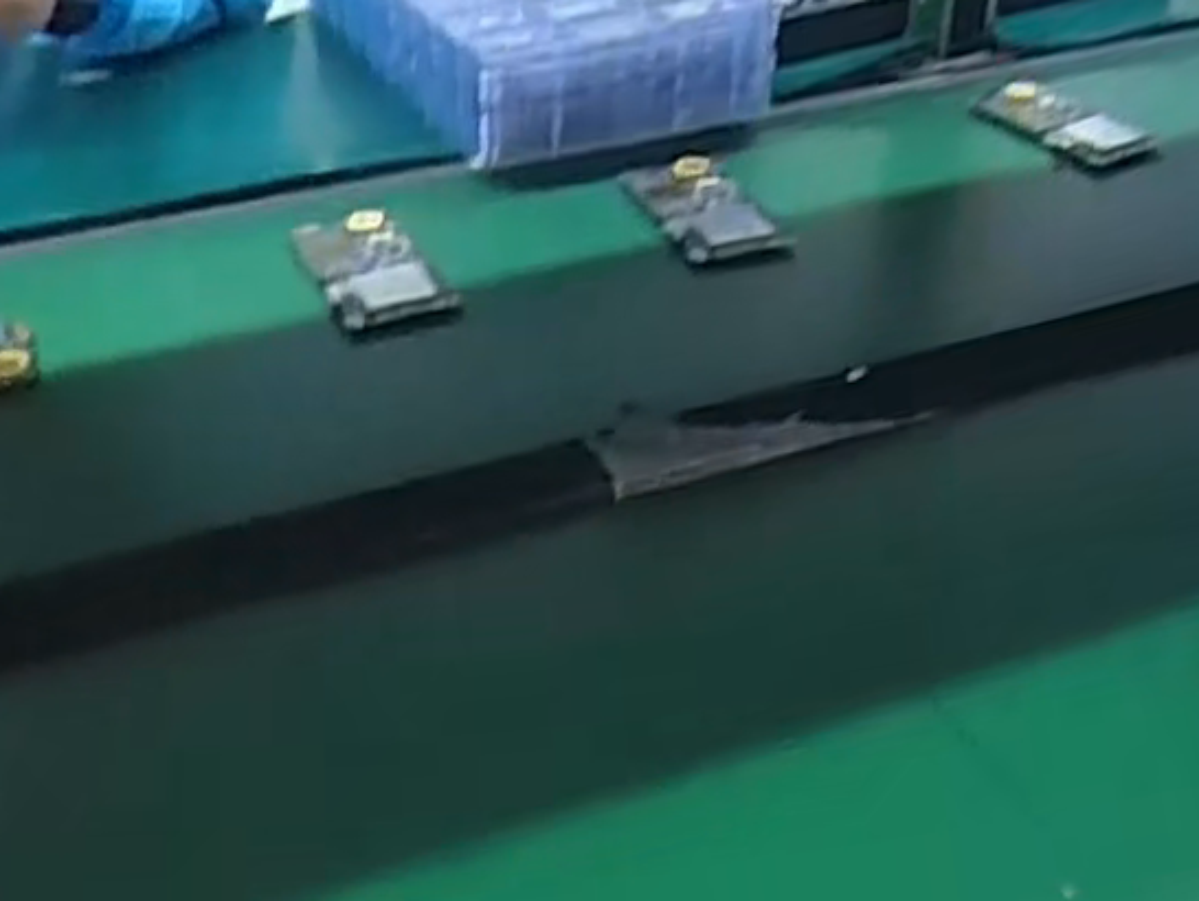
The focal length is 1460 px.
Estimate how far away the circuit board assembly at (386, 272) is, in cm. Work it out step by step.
Opposite edges: (291, 233), (460, 308)
Physical span ≈ 10.5 cm
Span in pixels = √((460 − 291)² + (308 − 233)²) = 185 px
Distance = focal length × physical span ÷ span in pixels = 1460 × 10.5 ÷ 185 = 82.9 cm
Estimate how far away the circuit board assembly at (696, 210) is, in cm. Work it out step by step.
Opposite edges: (620, 177), (790, 249)
Physical span ≈ 11.2 cm
Span in pixels = √((790 − 620)² + (249 − 177)²) = 185 px
Distance = focal length × physical span ÷ span in pixels = 1460 × 11.2 ÷ 185 = 88.4 cm
